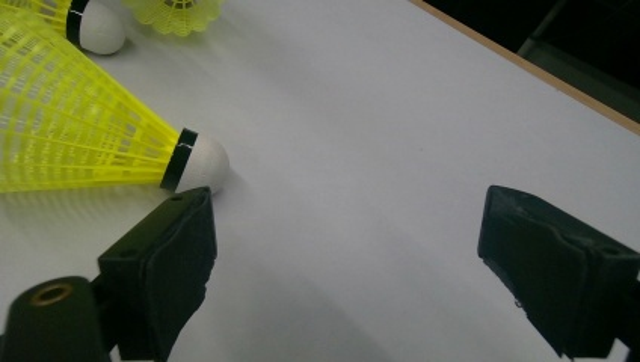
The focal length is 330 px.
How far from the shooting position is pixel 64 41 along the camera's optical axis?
0.112 metres

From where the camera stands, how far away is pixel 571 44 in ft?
4.199

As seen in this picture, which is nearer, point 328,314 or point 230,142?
point 328,314

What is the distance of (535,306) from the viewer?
0.242ft

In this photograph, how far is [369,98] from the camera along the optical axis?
0.230 metres

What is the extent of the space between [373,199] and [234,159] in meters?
0.073

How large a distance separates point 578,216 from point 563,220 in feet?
0.575

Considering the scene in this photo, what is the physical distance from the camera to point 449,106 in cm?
25.2

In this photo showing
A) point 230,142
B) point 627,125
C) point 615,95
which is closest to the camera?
point 230,142

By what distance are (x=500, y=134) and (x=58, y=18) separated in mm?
285

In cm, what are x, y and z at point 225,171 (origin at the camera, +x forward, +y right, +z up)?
(13.9, -4.0, 0.4)

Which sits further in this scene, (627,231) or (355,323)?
(627,231)

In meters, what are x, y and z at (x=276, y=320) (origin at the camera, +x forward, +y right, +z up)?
(0.119, -0.015, -0.051)

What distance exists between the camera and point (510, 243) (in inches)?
3.20

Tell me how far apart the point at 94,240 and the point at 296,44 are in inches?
7.70

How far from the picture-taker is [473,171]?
20.8cm

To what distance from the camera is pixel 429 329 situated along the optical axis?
0.435 feet
